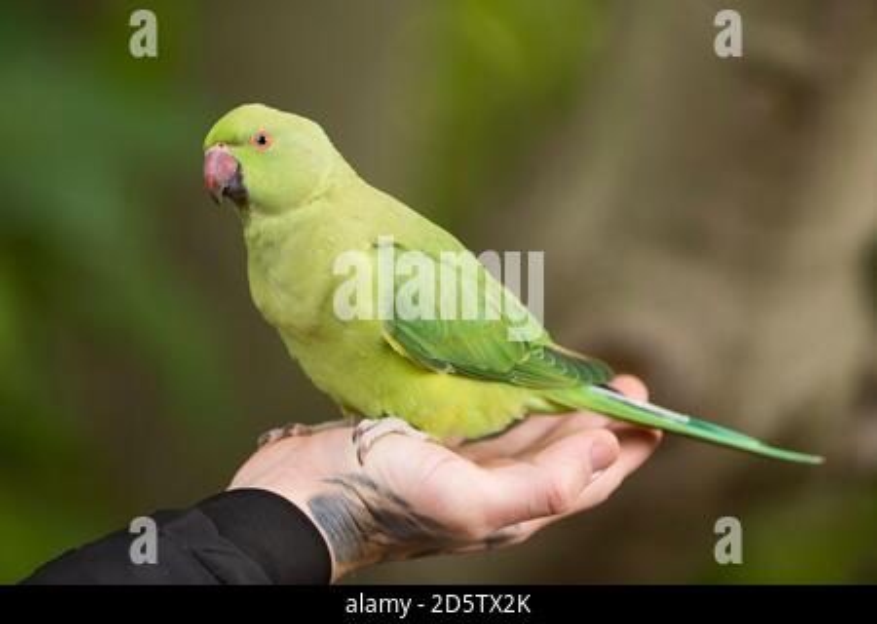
Operator: does the camera sit more than 60 centimeters from the green parakeet at (398, 350)
Answer yes or no.
Robot: yes
Operator: Distance from camera to the surface at (400, 459): does it exceed 60 centimeters? Answer yes or no.
Robot: yes
Operator: So which is further, the surface at (457, 293) or the surface at (400, 108)? Reply in plain English.
Robot: The surface at (400, 108).
Operator: Quick one: the dark jacket cuff at (271, 535) nearer the lens than the surface at (478, 190)? Answer yes or no.
Robot: yes
Operator: What distance is there between the surface at (457, 293) and the dark jacket cuff at (271, 535)? Reply in plain English.
Robot: Roughly 17.0 centimeters in a straight line.
Operator: What's the distance between the green parakeet at (398, 350) and the surface at (400, 108)? Reply in plain English.
Robot: That's roughly 31.1 centimeters.
